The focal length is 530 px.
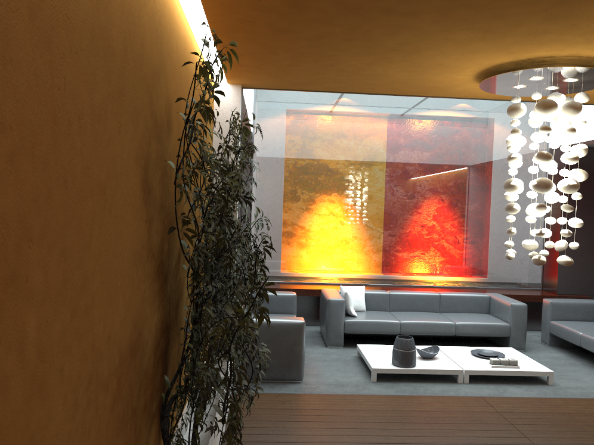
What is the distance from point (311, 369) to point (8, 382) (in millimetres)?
5206

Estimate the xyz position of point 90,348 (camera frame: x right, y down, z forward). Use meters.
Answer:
(-0.65, 0.40, 1.67)

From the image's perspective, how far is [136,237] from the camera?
2.20 metres

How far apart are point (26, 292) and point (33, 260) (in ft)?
0.25

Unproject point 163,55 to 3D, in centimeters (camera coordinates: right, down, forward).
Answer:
(-66, -83, 262)

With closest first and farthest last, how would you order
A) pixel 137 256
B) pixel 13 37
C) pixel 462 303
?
1. pixel 13 37
2. pixel 137 256
3. pixel 462 303

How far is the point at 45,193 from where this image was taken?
50.5 inches

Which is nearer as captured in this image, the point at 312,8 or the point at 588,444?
the point at 312,8

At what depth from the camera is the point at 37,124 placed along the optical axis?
1.23 m

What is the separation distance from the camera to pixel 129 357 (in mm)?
2143

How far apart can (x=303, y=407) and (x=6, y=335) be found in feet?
13.4

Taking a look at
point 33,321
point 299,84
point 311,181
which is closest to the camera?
point 33,321

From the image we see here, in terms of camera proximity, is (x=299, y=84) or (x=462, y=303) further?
(x=462, y=303)

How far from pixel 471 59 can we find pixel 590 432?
10.8 ft

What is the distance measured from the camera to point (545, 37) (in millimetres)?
3395

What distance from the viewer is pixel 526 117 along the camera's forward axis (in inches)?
351

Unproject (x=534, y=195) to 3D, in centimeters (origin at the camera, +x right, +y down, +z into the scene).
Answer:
(190, -21, 423)

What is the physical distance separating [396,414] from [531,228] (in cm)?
543

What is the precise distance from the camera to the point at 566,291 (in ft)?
28.0

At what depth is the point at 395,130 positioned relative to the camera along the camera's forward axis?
879 centimetres

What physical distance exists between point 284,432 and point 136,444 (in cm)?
222

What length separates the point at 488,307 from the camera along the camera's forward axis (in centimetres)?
784

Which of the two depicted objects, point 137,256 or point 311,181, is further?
point 311,181
